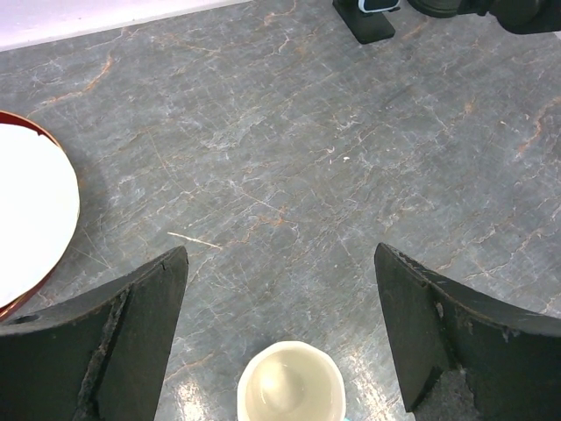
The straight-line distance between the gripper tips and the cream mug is 25.4 centimetres.
